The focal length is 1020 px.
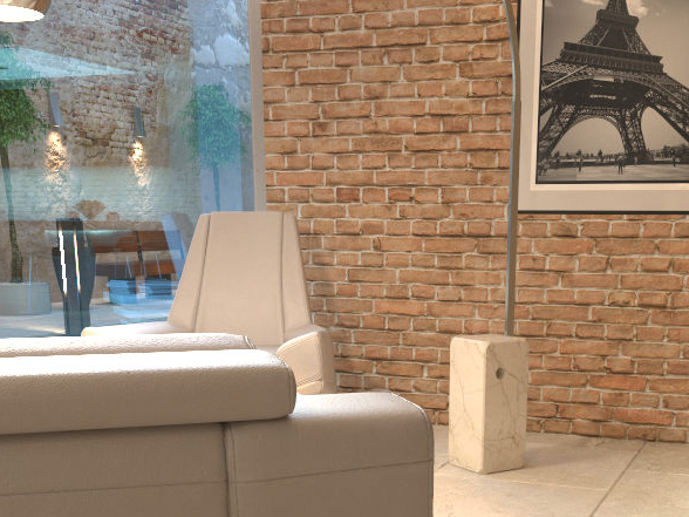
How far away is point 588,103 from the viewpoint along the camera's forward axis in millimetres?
4551

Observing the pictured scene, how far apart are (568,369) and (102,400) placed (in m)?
3.35

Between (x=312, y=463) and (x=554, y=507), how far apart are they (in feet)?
6.48

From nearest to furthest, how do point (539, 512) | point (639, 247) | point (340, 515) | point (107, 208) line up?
point (340, 515)
point (539, 512)
point (639, 247)
point (107, 208)

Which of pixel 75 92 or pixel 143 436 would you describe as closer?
pixel 143 436

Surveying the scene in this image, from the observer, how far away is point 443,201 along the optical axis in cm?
485

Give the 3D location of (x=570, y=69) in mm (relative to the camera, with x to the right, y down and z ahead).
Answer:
(958, -776, 4583)

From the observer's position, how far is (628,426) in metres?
4.51

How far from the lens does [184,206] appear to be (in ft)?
18.1

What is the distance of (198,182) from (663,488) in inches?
114

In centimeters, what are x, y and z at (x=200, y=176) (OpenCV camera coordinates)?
(-72, -39, 548)

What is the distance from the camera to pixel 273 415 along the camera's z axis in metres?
1.67

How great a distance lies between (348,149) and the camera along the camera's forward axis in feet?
16.5

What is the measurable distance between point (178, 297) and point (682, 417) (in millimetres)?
2334

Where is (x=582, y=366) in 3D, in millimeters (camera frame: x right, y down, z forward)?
(1077, 473, 4598)

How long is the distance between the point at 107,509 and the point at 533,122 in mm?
3419

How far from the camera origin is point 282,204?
5185 millimetres

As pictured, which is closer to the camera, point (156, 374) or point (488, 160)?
point (156, 374)

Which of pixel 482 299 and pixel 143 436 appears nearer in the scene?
pixel 143 436

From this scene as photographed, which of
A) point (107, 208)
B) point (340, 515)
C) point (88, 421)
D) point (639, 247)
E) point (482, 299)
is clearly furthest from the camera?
point (107, 208)

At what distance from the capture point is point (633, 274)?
4.50m

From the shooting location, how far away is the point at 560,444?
4.43 meters

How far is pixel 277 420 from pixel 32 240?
14.9ft
